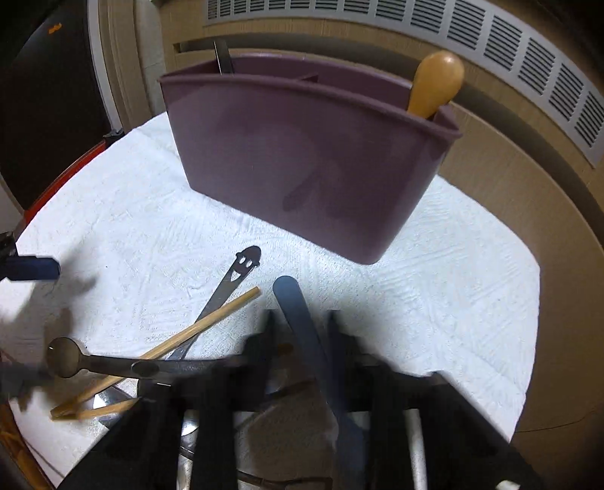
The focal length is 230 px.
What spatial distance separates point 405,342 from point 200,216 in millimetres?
174

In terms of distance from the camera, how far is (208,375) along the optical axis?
66 millimetres

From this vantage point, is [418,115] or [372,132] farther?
[418,115]

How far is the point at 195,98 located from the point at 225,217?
93mm

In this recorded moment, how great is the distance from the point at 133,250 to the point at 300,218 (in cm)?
13.4

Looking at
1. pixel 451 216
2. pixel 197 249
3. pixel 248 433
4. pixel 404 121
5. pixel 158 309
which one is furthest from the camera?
pixel 451 216

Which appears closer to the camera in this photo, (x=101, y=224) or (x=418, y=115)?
(x=418, y=115)

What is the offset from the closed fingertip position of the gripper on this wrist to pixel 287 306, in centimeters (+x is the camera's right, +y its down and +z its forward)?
(-0.9, -0.6, 0.7)

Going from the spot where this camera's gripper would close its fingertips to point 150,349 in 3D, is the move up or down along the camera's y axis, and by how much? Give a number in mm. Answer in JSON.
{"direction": "down", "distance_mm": 22}

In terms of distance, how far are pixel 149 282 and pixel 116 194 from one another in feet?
0.429

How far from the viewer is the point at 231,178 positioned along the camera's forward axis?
149 mm

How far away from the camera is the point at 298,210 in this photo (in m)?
0.143

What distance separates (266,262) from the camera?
0.503ft

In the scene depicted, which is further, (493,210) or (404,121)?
(493,210)

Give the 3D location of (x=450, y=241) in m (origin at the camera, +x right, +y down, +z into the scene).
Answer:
(0.130, -0.013, 0.173)

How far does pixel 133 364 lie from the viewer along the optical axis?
0.340 ft

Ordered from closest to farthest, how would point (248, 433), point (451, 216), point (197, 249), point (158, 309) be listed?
point (248, 433) < point (158, 309) < point (197, 249) < point (451, 216)

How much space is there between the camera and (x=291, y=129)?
9.9 centimetres

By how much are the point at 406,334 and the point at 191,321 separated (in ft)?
0.441

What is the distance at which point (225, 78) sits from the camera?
0.086 meters

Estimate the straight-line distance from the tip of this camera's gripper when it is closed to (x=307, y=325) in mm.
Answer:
5

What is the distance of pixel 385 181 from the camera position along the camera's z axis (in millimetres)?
99

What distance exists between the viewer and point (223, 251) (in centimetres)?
15.5

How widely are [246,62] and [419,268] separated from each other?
0.216 metres

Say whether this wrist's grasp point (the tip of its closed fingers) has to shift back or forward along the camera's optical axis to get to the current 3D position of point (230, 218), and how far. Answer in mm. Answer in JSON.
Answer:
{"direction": "forward", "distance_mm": 42}

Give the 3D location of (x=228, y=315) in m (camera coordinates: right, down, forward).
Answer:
(-0.044, 0.036, 0.132)

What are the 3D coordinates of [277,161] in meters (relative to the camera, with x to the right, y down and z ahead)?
(-0.013, -0.052, 0.119)
